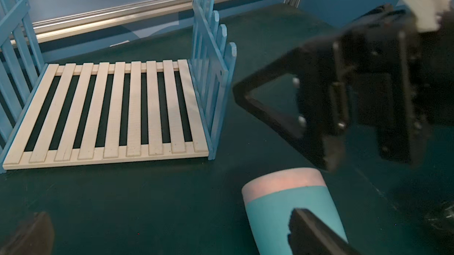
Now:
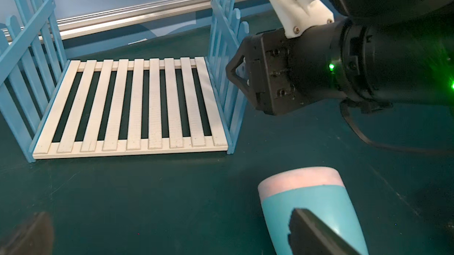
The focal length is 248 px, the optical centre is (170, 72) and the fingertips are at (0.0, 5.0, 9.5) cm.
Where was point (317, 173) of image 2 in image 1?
[300, 174]
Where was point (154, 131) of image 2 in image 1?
[133, 137]
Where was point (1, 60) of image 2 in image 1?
out of view
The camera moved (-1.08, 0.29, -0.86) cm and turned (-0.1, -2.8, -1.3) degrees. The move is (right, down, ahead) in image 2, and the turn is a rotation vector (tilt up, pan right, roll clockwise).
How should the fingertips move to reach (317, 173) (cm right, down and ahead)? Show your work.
In image 1: (300, 174)
Lens distortion: small
Corrected for the turn = (300, 174) rotated by (0.1, 2.8, 1.3) degrees = (313, 179)
Disparity in y = 179 − 173 = 6 px, too small to triangulate
Estimated depth ≈ 24.5 cm
Right of the camera ≈ 14.6 cm
Down from the camera ≈ 9.2 cm
From the fingertips = (right, down, depth) − fingertips = (14.6, 9.2, 24.5) − (0.0, 5.0, 9.5) = (14.6, 4.2, 15.0) cm
Between the fingers? no
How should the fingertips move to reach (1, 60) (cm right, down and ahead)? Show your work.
In image 1: out of view, so can't triangulate
Estimated depth ≈ 25.9 cm
Right of the camera = (x − centre x) × depth ÷ focal length = (1 − 170) × 25.9 ÷ 248 = -17.6 cm
Down from the camera = (y − centre y) × depth ÷ focal length = (60 − 72) × 25.9 ÷ 248 = -1.3 cm
From the fingertips = (right, down, depth) − fingertips = (-17.6, -1.3, 25.9) − (0.0, 5.0, 9.5) = (-17.6, -6.3, 16.4) cm
Between the fingers? no
